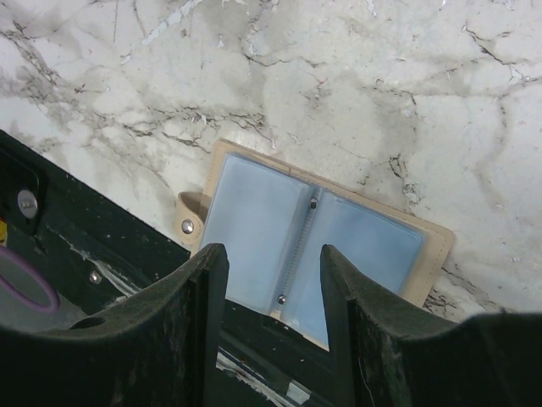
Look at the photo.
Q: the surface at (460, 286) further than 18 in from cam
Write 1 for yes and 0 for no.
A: 0
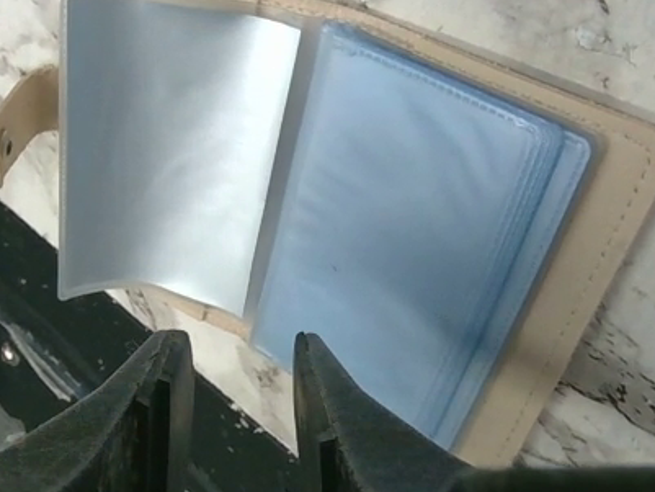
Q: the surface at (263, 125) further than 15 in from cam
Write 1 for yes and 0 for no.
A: 0
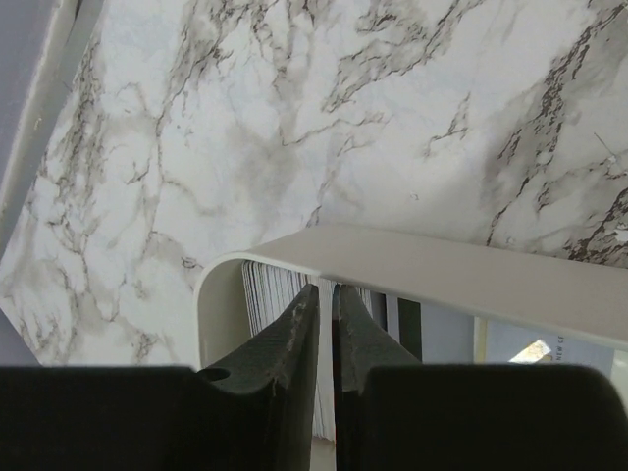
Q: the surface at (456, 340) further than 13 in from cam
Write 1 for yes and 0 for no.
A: 0
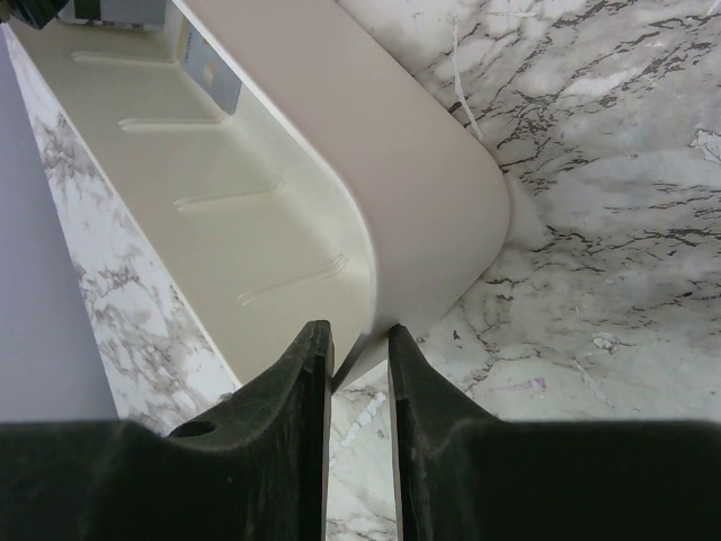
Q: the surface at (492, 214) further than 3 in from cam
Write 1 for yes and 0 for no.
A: 1
